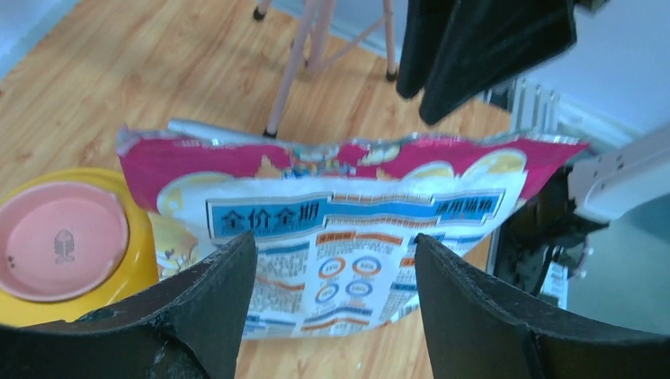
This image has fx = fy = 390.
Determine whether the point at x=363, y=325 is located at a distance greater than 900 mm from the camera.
No
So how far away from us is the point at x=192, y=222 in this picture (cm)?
24.8 cm
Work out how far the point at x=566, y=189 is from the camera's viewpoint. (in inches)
18.2 in
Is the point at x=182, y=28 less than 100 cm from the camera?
Yes
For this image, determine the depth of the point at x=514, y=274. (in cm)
55.1 cm
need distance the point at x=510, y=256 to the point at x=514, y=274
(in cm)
2.6 cm
